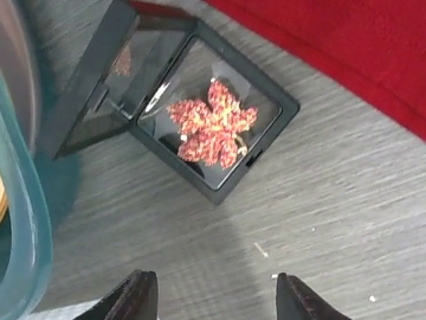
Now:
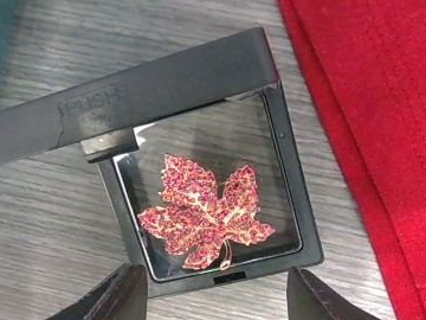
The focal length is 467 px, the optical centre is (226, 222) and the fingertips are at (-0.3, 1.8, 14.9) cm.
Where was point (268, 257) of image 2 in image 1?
[267, 129]
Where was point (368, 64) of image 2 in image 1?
out of view
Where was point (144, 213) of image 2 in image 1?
[180, 150]
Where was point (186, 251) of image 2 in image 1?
[217, 158]
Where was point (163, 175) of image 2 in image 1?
[173, 119]
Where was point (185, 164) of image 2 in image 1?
[179, 104]
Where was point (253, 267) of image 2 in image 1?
[263, 141]
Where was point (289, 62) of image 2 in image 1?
[202, 7]
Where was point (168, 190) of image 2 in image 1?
[181, 126]
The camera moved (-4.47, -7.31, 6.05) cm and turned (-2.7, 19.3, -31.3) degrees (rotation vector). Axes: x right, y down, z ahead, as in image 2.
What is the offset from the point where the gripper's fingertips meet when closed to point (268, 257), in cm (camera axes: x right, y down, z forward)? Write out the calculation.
Match in image 1: (267, 129)
Lens distortion: small
Corrected for the turn = (267, 129) rotated by (2.7, -19.3, 31.3) degrees = (165, 99)
Shift in y = 99 − 257 = -158 px
Pixels from centre = 99 − 222 = -123 px
Depth = (focal length × move down − pixels from centre × move ahead) ÷ shift = (467 × (-7.31) − (-123) × 6.05) ÷ (-158) = (-3413.77 − (-744.15)) ÷ (-158) = -2669.62 ÷ (-158) = 16.9 cm
Right of the camera = (x − centre x) × depth ÷ focal length = (268 − 226) × 16.9 ÷ 467 = 1.5 cm
Down from the camera = (y − centre y) × depth ÷ focal length = (257 − 222) × 16.9 ÷ 467 = 1.3 cm
From the fingertips = (right, down, depth) − fingertips = (1.5, 1.3, 16.9) − (-0.3, 1.8, 14.9) = (1.8, -0.5, 2.0) cm
Would closing now pinch that exact spot? no
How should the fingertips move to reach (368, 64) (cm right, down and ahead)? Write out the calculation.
Match in image 1: out of view, so can't triangulate
Estimated depth ≈ 15.2 cm
Right of the camera = (x − centre x) × depth ÷ focal length = (368 − 226) × 15.2 ÷ 467 = 4.6 cm
Down from the camera = (y − centre y) × depth ÷ focal length = (64 − 222) × 15.2 ÷ 467 = -5.1 cm
From the fingertips = (right, down, depth) − fingertips = (4.6, -5.1, 15.2) − (-0.3, 1.8, 14.9) = (4.9, -6.9, 0.3) cm
Would closing now pinch that exact spot? no
